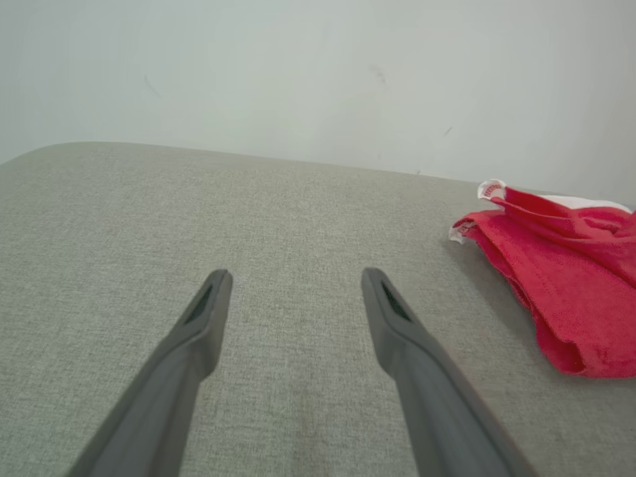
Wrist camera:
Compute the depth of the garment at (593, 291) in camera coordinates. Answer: 19.8 centimetres
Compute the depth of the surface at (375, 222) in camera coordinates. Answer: 28.5 centimetres
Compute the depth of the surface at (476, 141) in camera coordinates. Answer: 65.1 centimetres
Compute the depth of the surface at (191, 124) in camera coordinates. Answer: 61.2 centimetres
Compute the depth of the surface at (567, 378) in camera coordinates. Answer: 19.1 centimetres
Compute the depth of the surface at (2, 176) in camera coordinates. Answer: 29.2 centimetres
